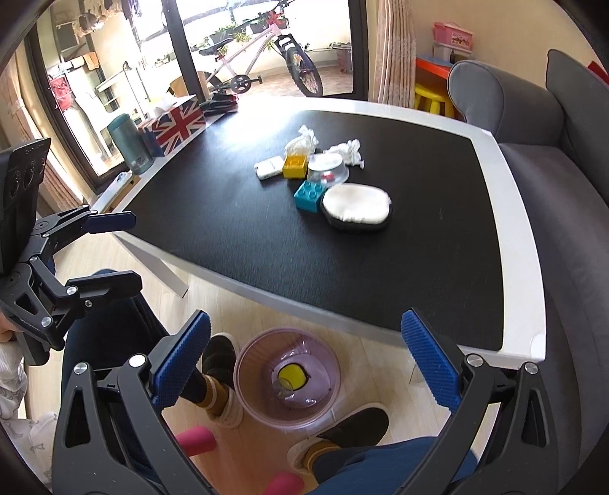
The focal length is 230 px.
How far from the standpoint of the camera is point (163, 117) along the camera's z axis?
1.389 ft

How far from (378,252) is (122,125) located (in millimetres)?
564

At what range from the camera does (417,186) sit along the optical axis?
0.305 metres

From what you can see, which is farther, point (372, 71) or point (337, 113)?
point (372, 71)

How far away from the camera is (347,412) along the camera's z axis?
498 mm

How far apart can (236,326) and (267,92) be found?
6.310ft

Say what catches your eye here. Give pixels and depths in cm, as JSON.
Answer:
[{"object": "teal block", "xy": [308, 195], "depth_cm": 28.4}, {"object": "pink bin", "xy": [287, 377], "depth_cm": 54.7}, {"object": "yellow block", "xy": [295, 166], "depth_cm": 32.7}, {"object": "bench", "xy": [267, 236], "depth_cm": 28.3}]

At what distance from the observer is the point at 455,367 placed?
6.2 centimetres

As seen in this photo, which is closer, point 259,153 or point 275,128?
point 259,153

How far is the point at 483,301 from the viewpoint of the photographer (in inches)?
7.69

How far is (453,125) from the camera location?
16.45 inches

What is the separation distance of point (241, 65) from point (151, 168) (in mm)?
1395

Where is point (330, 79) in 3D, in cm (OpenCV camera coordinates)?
(28.1, -174.7, 197.1)

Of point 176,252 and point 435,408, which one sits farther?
point 435,408

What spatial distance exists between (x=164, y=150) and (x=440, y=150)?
0.610 metres

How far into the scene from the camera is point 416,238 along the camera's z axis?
0.254 metres

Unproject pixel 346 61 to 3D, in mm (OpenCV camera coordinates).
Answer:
(452, -1952, 1859)

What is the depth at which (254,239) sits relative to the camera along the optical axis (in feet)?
0.925
